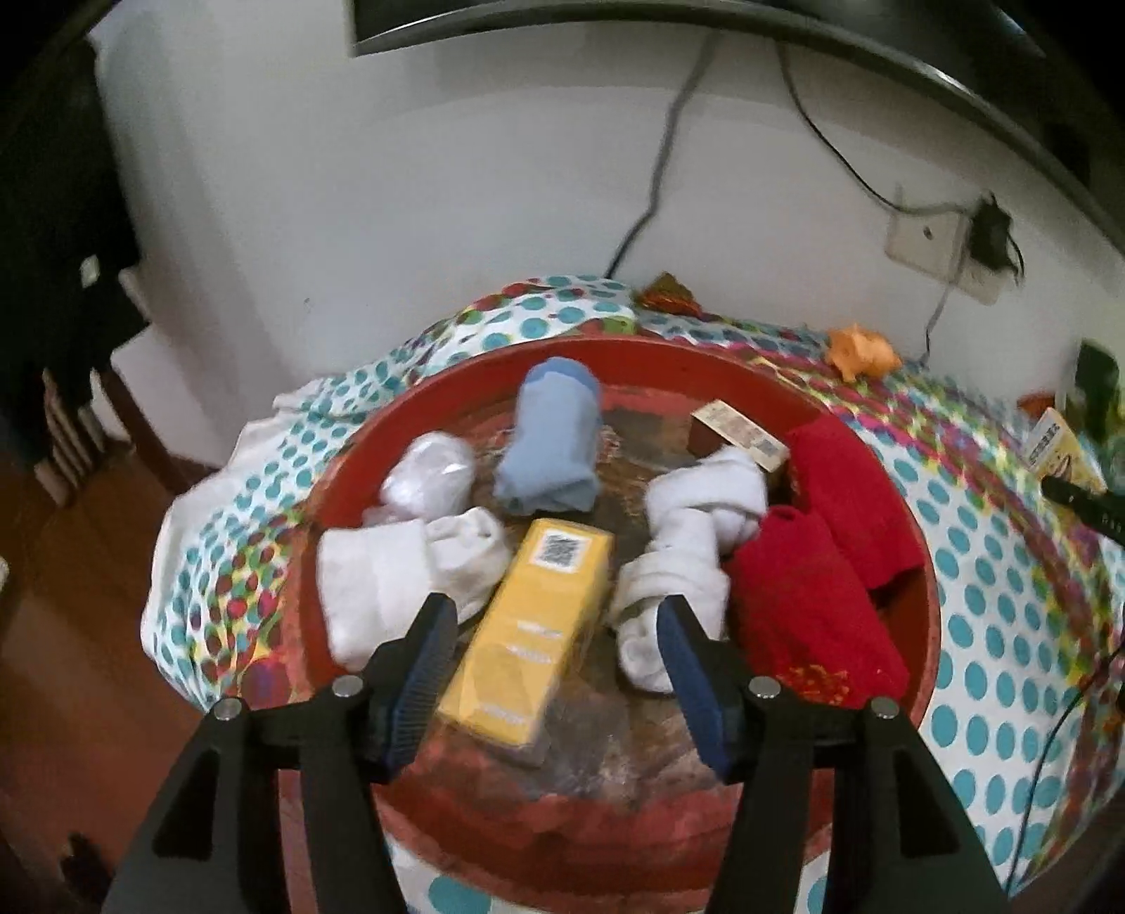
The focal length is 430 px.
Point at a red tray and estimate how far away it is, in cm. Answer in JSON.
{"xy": [623, 823], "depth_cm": 13.0}
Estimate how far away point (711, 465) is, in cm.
19.5
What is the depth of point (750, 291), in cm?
39.3
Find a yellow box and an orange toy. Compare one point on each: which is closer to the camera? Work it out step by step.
Yellow box: at (545, 607), depth ~ 14.6 cm
Orange toy: at (857, 350), depth ~ 30.7 cm
Depths: 14.6 < 30.7
Closer: yellow box
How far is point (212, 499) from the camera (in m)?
0.437
